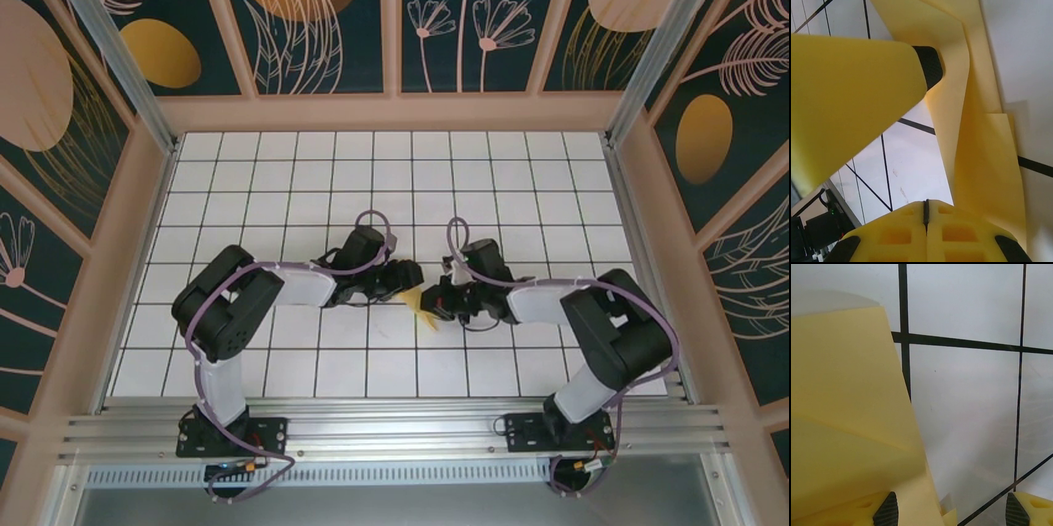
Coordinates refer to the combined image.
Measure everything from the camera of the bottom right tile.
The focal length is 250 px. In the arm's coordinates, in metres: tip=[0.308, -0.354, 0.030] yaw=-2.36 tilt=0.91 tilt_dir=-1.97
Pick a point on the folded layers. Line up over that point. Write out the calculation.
Folded layers: at (826, 418)
Spot straight below the gripper: (913, 486)
Error right in the picture ≈ -0.035 m
Error up in the picture ≈ 0.035 m
Picture right, in the arm's axes = (cos(yaw), sin(yaw)) = (cos(-2.36), sin(-2.36)) = (-0.710, -0.704)
Picture up, in the arm's axes = (-sin(yaw), cos(yaw)) = (0.704, -0.710)
Move = error right * picture right + error up * picture up = -0.035 * (-0.710, -0.704) + 0.035 * (0.704, -0.710) = (0.049, 0.000) m
Goal = tip + move = (0.308, -0.354) + (0.049, 0.000) = (0.357, -0.354) m
Distance to move = sqrt(0.049^2 + 0.000^2) = 0.049 m
Lined up before moving (within 0.02 m)? 0.049 >= 0.02, so no
